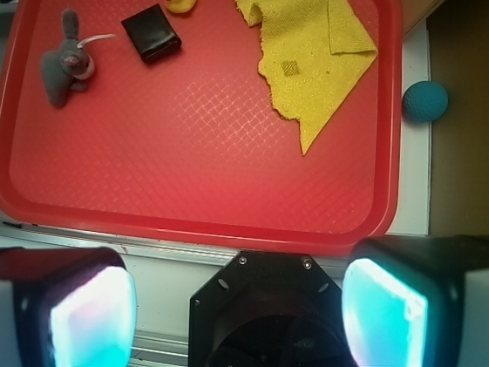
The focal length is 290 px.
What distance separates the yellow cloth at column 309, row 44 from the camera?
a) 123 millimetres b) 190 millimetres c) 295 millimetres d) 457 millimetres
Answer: c) 295 millimetres
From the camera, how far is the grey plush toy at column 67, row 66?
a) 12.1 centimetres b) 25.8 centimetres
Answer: b) 25.8 centimetres
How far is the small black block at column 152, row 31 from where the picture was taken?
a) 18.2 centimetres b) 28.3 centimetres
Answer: b) 28.3 centimetres
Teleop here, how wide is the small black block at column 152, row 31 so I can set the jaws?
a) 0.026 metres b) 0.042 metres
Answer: b) 0.042 metres
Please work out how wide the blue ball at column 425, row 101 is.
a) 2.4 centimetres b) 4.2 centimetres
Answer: b) 4.2 centimetres
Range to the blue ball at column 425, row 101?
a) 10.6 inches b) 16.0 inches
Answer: a) 10.6 inches
